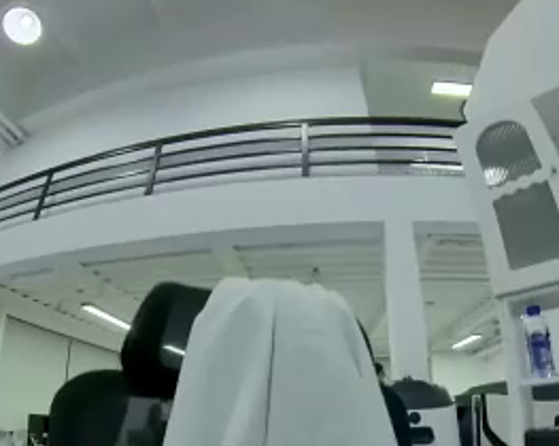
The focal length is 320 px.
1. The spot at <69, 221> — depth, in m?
around 3.088 m
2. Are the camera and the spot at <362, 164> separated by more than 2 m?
yes
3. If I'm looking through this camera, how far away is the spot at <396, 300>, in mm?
around 2198 mm
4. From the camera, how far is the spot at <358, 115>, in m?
around 3.614 m
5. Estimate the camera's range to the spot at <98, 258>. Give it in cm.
around 310.1 cm
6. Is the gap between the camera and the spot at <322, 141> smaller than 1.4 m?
no
